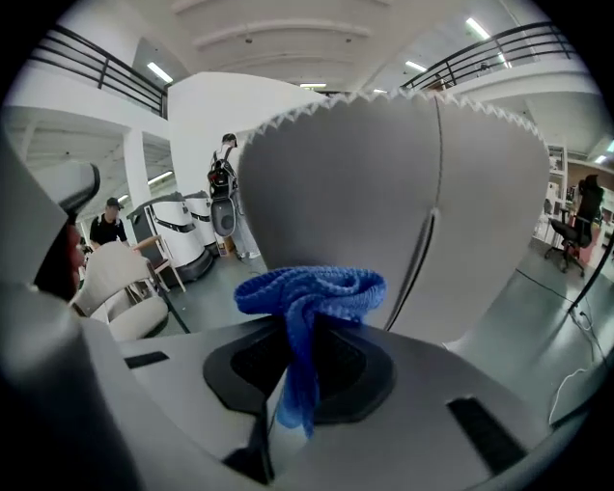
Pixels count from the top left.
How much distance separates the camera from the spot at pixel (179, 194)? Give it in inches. around 53.6in
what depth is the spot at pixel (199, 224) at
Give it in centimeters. around 181.0cm
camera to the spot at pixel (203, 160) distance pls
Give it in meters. around 1.936m
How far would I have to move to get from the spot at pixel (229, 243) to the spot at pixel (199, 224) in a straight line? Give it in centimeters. around 52.5cm
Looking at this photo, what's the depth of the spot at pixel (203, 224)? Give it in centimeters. around 185.2cm
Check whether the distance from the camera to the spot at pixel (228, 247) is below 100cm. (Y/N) N
